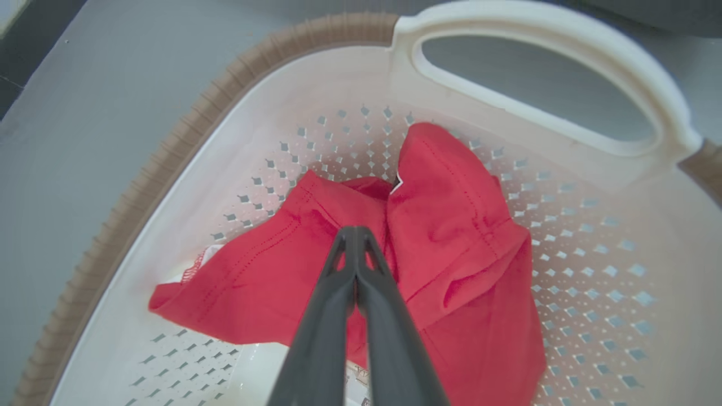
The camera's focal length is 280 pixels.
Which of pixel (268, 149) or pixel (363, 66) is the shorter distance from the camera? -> pixel (363, 66)
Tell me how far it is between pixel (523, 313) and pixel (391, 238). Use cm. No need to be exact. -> ~9cm
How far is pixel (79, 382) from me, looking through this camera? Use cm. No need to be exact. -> ~11cm
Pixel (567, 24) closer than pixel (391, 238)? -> yes
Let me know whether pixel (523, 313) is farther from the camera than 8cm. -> yes
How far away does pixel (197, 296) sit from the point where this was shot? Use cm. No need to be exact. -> ~13cm
